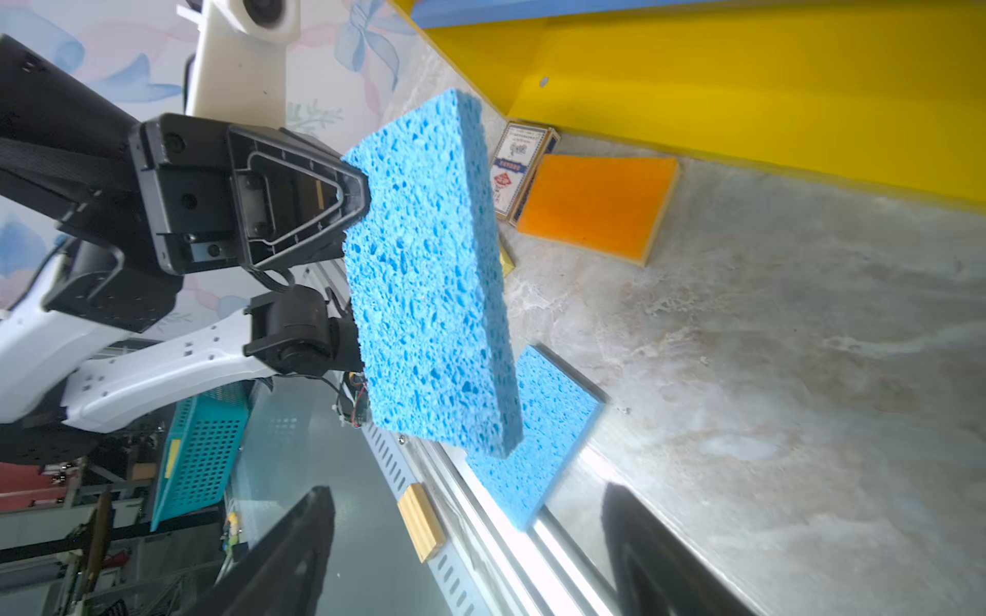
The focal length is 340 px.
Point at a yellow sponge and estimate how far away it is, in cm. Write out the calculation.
Location: (597, 201)
Edge pixels: (584, 247), (608, 158)
Span in the image = √((608 − 584)² + (247 − 158)²) = 92 px
True span ≈ 6.9 cm
Distance from the camera = focal length × true span ÷ span in the image = 340 × 6.9 ÷ 92 = 25.5 cm
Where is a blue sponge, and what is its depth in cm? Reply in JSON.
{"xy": [422, 251], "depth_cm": 13.3}
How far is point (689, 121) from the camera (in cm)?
24.4
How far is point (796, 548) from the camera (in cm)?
18.0
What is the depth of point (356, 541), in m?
0.42
